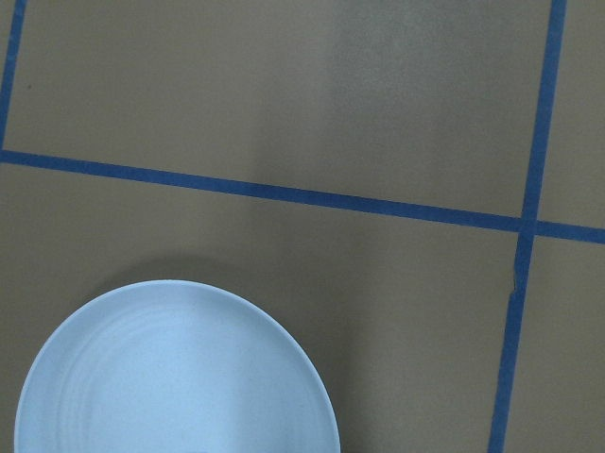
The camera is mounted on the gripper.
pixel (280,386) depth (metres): 0.299
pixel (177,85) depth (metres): 0.317
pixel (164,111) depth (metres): 0.318
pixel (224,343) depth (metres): 0.306
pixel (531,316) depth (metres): 0.288
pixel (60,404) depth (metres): 0.312
